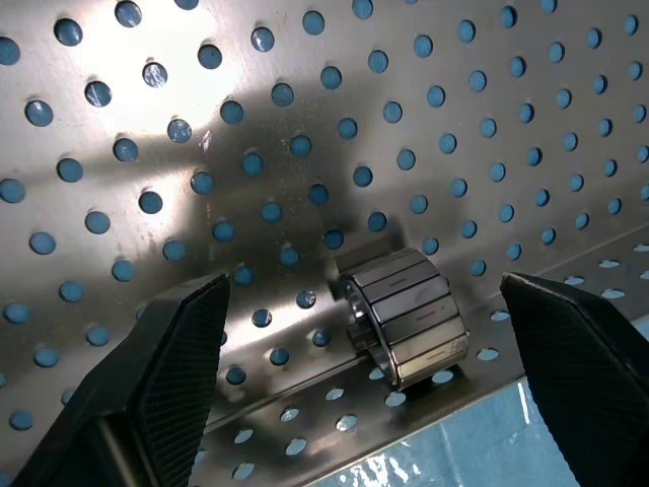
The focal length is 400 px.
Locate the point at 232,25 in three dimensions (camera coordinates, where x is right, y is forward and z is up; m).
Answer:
(-0.024, 0.106, 0.058)

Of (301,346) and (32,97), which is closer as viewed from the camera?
(32,97)

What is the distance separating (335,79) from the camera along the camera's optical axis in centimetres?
11.5

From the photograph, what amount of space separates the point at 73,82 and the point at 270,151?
5.2 cm

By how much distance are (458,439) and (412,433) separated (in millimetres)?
59

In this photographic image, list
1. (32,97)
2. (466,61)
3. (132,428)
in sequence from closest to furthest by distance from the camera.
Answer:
(132,428) → (32,97) → (466,61)

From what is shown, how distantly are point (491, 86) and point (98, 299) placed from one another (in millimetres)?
134

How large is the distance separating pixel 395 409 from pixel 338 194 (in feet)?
0.209

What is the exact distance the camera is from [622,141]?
0.473 feet

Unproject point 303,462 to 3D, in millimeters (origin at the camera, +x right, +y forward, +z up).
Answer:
(-5, 105, -57)

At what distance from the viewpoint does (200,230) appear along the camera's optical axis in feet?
0.375

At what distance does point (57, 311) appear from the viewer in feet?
0.357

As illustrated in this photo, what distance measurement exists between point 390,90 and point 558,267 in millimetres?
88

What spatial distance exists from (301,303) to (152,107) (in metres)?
0.070

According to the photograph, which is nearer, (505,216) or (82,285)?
(82,285)

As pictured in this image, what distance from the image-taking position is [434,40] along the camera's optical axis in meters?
0.120

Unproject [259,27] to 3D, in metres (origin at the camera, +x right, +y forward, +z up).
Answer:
(-0.017, 0.108, 0.059)

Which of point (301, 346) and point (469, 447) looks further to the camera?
point (469, 447)

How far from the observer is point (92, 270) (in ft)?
0.358

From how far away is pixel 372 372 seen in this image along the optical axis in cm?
12.6

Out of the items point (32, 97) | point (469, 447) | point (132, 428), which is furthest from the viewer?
point (469, 447)

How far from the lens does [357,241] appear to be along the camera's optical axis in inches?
4.99

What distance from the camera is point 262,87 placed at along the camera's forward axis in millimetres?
111
